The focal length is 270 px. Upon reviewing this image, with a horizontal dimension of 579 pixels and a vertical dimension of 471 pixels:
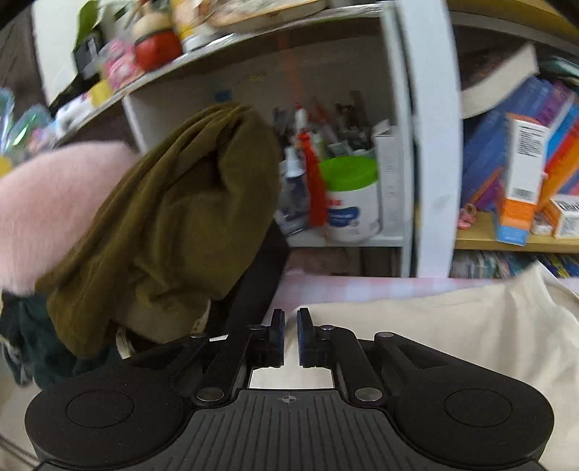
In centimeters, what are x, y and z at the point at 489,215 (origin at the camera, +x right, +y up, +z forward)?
(26.2, 4.4, 28.5)

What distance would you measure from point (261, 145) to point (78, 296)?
194 mm

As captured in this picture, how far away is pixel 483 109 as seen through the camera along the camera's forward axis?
0.625 ft

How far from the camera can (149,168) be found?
0.18m

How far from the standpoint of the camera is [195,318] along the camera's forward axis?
207 mm

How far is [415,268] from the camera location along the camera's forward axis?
0.31 metres

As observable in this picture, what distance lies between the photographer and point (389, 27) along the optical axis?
182 mm

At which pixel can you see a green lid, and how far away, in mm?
(350, 173), 321 mm

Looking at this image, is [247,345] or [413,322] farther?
[413,322]

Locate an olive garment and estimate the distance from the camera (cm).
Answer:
[174, 225], 17.7 cm

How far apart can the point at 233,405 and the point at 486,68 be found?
1.105ft

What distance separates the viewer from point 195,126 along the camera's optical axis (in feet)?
0.60

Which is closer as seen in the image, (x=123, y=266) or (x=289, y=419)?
(x=289, y=419)

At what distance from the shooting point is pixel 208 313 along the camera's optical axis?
25.0 cm

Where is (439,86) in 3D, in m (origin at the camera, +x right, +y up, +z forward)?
(0.119, 0.130, 0.164)

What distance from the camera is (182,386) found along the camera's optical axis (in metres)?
0.07

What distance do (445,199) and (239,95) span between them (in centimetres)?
40.5

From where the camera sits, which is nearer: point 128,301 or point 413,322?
point 128,301

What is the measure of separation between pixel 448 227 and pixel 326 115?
27.6cm
